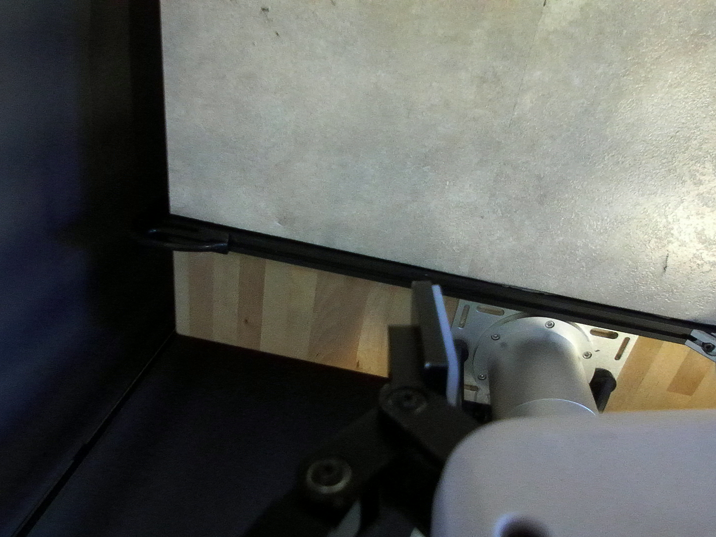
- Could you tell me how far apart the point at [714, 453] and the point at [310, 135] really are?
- 438 millimetres
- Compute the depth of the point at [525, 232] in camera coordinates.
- 486 millimetres
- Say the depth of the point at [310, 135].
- 475 millimetres
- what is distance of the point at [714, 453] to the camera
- 72 millimetres
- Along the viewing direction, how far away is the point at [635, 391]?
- 558 millimetres
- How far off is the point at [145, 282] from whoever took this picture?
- 836 millimetres
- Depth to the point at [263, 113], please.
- 472 millimetres
